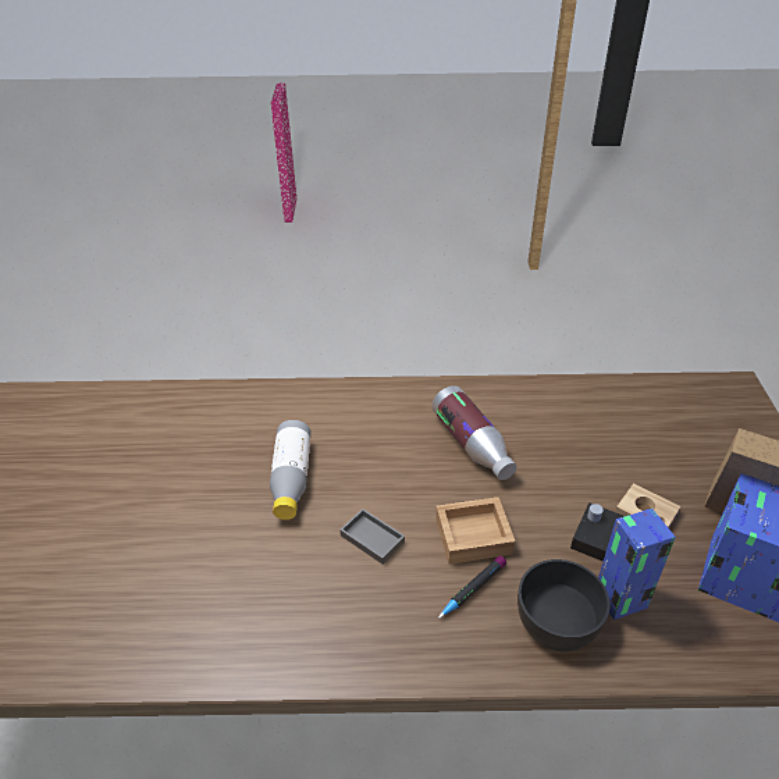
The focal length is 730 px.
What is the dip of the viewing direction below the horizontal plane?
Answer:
41 deg
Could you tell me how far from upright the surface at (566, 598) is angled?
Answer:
90 deg
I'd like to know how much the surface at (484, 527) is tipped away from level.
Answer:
0 deg
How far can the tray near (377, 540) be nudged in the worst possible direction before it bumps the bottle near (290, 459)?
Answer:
60 mm
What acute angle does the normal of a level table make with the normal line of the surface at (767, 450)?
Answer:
21 deg
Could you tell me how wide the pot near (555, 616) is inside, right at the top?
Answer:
94 mm
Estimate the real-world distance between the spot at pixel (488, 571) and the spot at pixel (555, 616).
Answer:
92 mm
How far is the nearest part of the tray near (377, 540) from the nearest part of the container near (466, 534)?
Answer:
46 mm
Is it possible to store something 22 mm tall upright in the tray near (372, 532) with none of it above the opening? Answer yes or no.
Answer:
no
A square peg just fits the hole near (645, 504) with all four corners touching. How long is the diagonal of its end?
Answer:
26 mm
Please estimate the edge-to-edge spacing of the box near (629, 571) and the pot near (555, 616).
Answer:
8 mm
